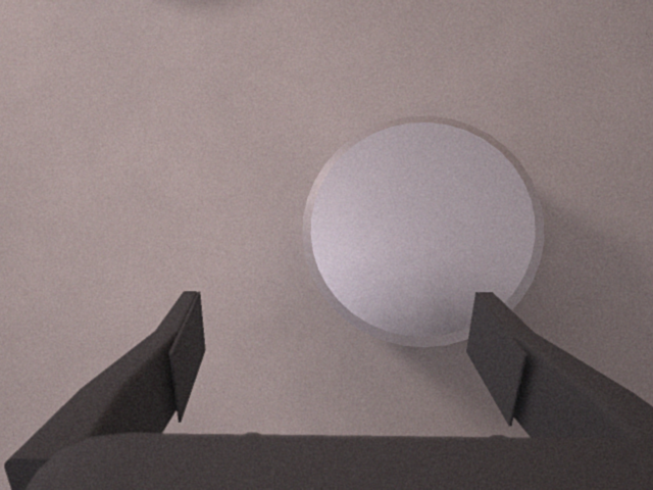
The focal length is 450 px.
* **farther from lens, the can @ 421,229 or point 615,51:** point 615,51
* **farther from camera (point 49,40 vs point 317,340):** point 49,40
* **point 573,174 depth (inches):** 7.6
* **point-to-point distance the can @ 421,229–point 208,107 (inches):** 4.9
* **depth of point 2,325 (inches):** 8.8
